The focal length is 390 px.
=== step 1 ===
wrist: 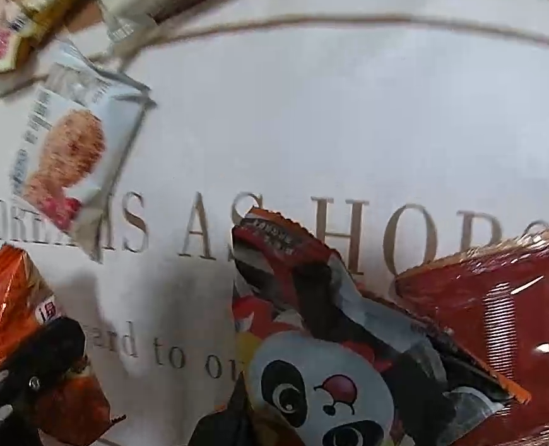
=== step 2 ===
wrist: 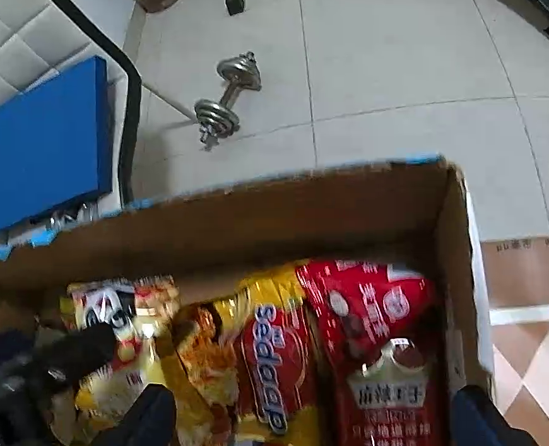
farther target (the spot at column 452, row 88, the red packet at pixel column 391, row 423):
the spot at column 452, row 88
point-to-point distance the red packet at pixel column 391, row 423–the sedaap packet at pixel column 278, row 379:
0.061 meters
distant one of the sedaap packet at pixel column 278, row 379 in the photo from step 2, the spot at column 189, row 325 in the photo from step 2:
the spot at column 189, row 325 in the photo from step 2
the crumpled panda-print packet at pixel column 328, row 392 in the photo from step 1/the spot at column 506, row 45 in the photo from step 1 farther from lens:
the spot at column 506, row 45 in the photo from step 1
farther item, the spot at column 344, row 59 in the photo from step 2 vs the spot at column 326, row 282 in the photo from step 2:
the spot at column 344, row 59 in the photo from step 2
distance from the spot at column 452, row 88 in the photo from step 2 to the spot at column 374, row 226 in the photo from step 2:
1.027 meters
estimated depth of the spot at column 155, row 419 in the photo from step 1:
0.197 meters
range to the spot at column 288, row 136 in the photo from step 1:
0.157 meters
